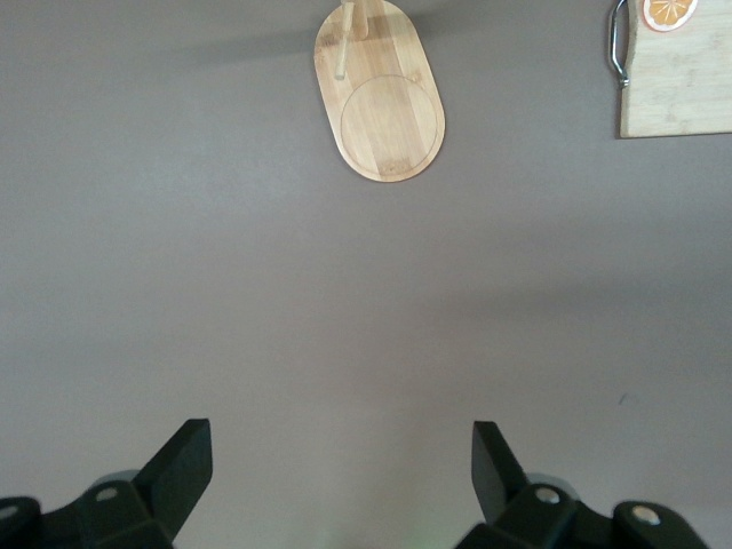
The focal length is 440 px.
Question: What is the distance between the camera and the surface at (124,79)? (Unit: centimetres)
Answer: 56.1 cm

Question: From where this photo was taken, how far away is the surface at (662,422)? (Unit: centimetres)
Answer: 62.0 cm

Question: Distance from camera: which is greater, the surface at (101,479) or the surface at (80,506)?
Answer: the surface at (101,479)

